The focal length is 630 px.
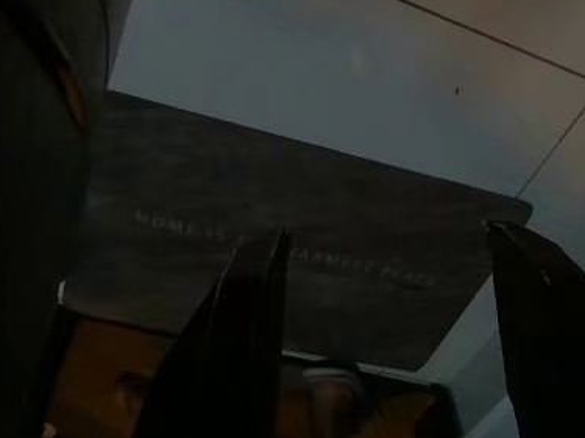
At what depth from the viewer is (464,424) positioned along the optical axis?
0.886m

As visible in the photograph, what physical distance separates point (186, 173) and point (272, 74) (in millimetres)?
163

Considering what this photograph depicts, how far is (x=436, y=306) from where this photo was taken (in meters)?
0.839

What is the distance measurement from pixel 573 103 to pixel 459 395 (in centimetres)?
45.3

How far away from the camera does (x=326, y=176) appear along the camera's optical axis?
71.9 centimetres

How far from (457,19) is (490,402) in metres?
0.523

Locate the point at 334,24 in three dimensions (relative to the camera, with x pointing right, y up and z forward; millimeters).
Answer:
(41, 190, 597)

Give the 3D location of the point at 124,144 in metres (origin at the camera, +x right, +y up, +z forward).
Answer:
(-0.183, 0.083, 0.700)

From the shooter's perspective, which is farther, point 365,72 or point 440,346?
point 440,346

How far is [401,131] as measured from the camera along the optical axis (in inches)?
26.59

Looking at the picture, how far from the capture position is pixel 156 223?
2.541ft

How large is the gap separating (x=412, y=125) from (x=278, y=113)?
14.5cm

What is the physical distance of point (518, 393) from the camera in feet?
0.304

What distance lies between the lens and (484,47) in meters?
0.608

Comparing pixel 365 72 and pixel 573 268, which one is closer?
pixel 573 268

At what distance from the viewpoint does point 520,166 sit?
70.0 cm

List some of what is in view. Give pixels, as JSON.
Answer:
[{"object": "floor mat", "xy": [295, 239]}]

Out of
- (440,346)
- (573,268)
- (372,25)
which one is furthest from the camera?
(440,346)
